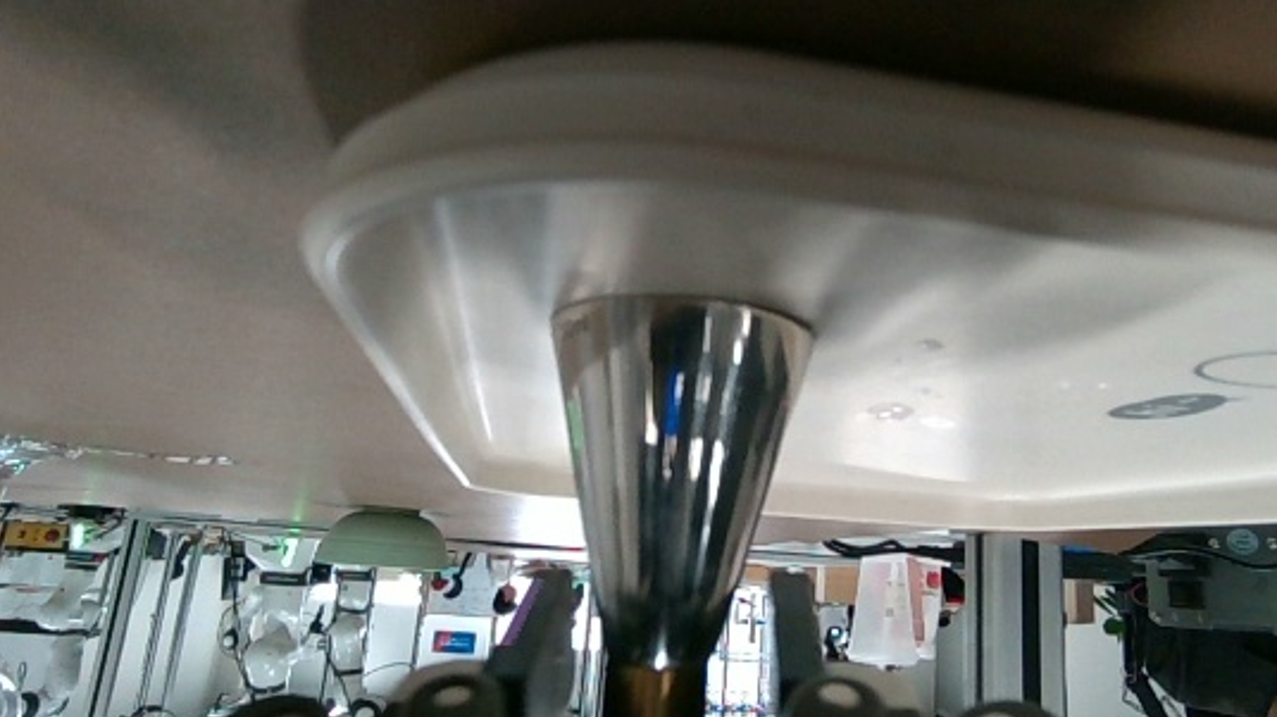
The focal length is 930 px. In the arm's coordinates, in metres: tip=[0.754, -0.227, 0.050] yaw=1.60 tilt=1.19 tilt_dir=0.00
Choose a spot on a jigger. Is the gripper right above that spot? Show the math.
Jigger: at (677, 384)
Going straight down, the gripper lands at: (683, 368)
Offset right in the picture: about 0.004 m
Offset up in the picture: about 0.059 m
Picture right, in the arm's axes = (cos(yaw), sin(yaw)) = (cos(1.60), sin(1.60)) = (-0.029, 1.000)
Picture up, in the arm's axes = (-sin(yaw), cos(yaw)) = (-1.000, -0.029)
Move = offset right * picture right + offset up * picture up = 0.004 * (-0.029, 1.000) + 0.059 * (-1.000, -0.029) = (-0.059, 0.002) m
Target = tip + move = (0.754, -0.227) + (-0.059, 0.002) = (0.695, -0.225) m
Distance to move = sqrt((-0.059)^2 + 0.002^2) = 0.059 m
Lined up (within 0.02 m)? 0.059 >= 0.02, so no
